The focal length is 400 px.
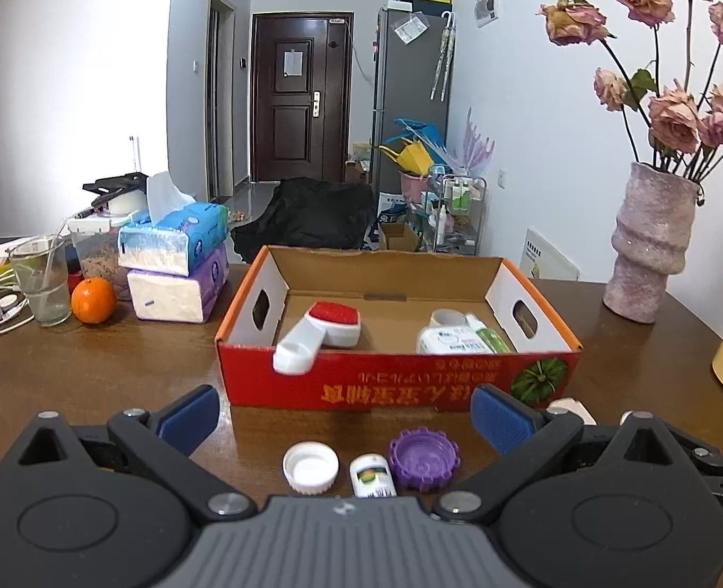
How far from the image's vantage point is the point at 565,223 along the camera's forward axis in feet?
4.00

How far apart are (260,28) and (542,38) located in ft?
12.24

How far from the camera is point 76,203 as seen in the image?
7.895 feet

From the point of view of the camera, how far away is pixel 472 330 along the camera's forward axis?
0.40 meters

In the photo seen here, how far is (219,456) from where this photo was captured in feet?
0.94

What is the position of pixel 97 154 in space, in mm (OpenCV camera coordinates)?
(-1890, -1007, 2258)

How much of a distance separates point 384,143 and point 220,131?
1836 mm

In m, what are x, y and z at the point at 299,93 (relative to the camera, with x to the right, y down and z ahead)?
(-0.696, -2.314, 4.118)

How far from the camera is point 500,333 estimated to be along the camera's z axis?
1.570 feet

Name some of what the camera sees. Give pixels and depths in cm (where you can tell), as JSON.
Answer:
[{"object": "green label", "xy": [372, 475], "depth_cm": 25.2}, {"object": "brown wooden worktop", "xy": [82, 377], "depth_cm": 34.0}, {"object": "green-tinted small bottle", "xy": [491, 336]}, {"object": "purple ridged plastic cap", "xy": [422, 458], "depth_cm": 28.3}, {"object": "white plastic screw cap", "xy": [310, 467], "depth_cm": 27.3}]

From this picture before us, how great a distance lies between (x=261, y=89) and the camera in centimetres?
405.9

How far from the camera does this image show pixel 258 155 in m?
4.42

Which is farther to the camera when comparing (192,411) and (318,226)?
(318,226)

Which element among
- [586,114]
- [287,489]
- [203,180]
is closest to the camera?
[287,489]

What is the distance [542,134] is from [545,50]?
358 mm

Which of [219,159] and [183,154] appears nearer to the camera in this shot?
[183,154]

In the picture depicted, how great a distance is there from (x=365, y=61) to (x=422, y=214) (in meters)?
2.70

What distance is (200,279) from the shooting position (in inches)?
17.23
